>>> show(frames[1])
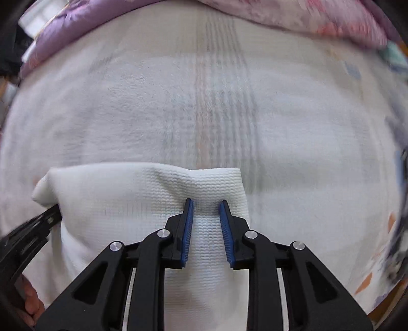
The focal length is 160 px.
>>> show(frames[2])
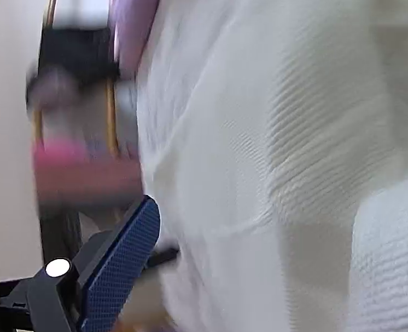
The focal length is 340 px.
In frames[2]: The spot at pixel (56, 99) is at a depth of 190.2 cm.
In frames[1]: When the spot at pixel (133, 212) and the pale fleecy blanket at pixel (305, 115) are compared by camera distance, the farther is the pale fleecy blanket at pixel (305, 115).
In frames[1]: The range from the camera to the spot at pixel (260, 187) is 13.2 cm.
